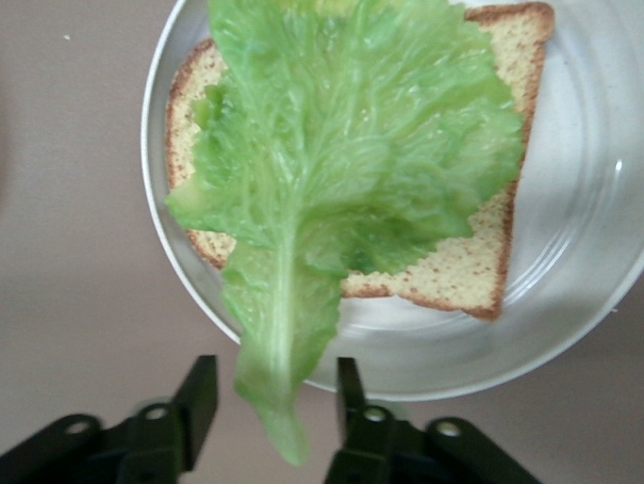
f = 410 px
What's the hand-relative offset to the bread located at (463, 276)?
Right by 0.072 m / up by 0.042 m / forward by 0.001 m
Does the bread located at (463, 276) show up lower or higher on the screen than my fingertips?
Higher
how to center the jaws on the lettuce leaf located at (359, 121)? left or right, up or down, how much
Right by 0.028 m / up by 0.098 m
